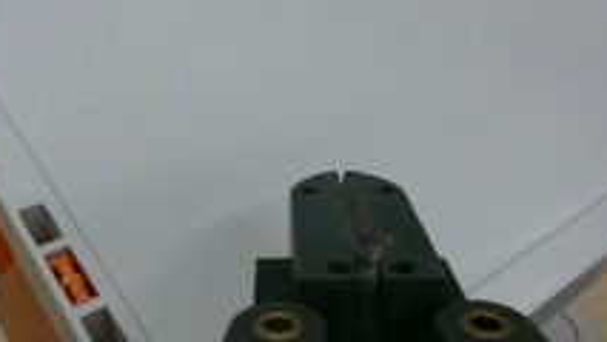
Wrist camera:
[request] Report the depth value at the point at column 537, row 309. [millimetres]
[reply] Roughly 92 mm.
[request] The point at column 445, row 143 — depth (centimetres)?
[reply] Estimated at 14.4 cm.
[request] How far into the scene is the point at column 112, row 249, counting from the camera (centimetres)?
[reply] About 10.9 cm from the camera.
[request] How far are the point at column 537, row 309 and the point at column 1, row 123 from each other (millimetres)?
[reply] Close to 106 mm.
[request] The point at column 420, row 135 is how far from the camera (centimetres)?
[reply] Approximately 14.6 cm.
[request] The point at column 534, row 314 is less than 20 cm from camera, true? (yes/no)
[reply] yes
